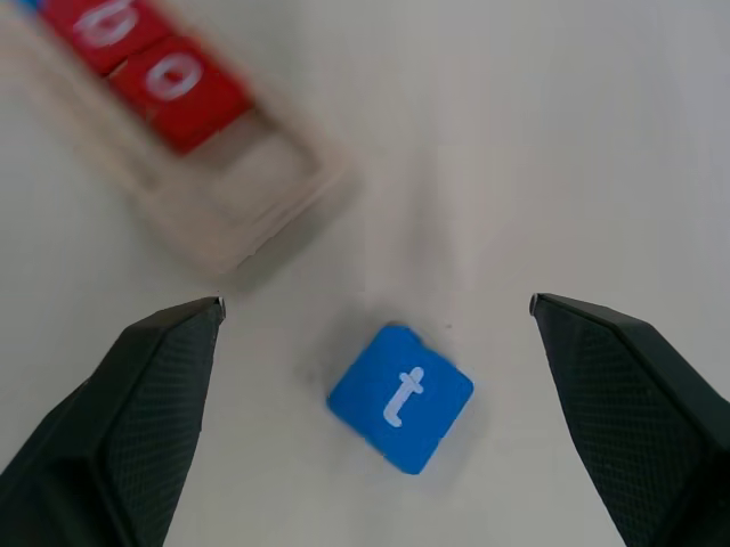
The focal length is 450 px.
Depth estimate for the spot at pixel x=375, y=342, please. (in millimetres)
It's roughly 140 millimetres from the lens.

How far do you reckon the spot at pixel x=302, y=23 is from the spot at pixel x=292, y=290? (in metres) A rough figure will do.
Approximately 0.11 metres.

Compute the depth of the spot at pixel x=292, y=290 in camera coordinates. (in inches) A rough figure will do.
Maybe 6 inches.

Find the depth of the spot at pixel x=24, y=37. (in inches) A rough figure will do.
The depth is 6 inches.

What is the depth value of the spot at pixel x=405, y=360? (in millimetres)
It's roughly 138 millimetres from the lens.

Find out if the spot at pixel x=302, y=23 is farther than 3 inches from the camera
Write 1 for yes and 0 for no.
1

